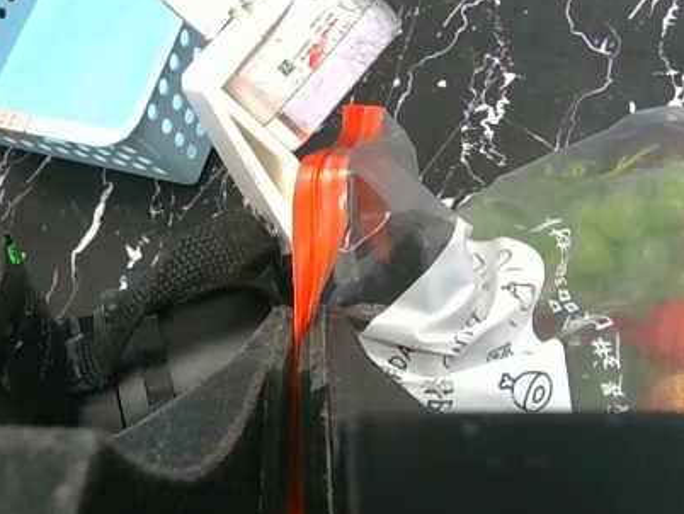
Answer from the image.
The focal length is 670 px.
The surface at (121, 217) closer than 0.2 metres to the lens?
(A) No
(B) Yes
A
Camera distance of the surface at (618, 119)?
(A) 0.222 metres
(B) 0.143 metres
(C) 0.092 metres
(D) 0.345 metres
D
For the surface at (75, 34) and the surface at (332, 63), which is farther from the camera?
(A) the surface at (332, 63)
(B) the surface at (75, 34)
B
How far is the surface at (443, 74) from where the picture was taken?
(A) 0.537 metres
(B) 0.381 metres
(C) 1.071 metres
(D) 0.759 metres
B
Compared with the surface at (220, 82), is the surface at (101, 94) farther from the camera?
(A) No
(B) Yes
B
